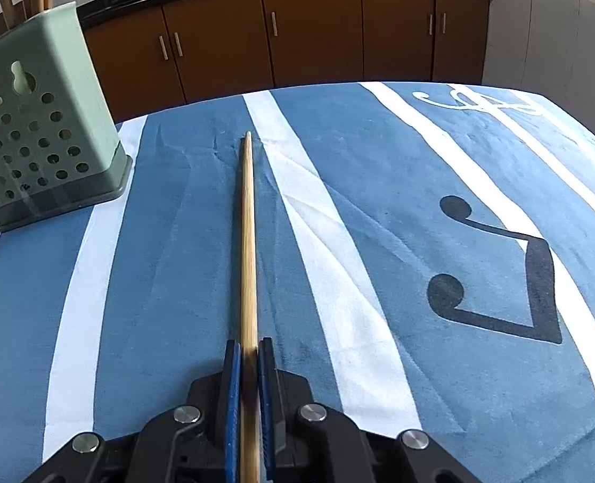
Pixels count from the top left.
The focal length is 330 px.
The real-world distance between the surface at <31, 176> and the surface at <520, 244> is approximately 33 cm.
From the viewpoint of this photo, the surface at <343, 205> is 19 cm away.
The surface at <64, 334> lies at a distance from the surface at <378, 413> of about 15 cm.
Straight-line distance, the surface at <462, 28> to the surface at <343, 205>: 169 cm.
The camera is separated from the surface at <520, 244> by 17 cm.
Looking through the camera, the surface at <462, 28> is about 123 cm away.
The camera sees the surface at <31, 176> at a depth of 18 cm.
The camera is separated from the surface at <378, 413> by 11 cm.
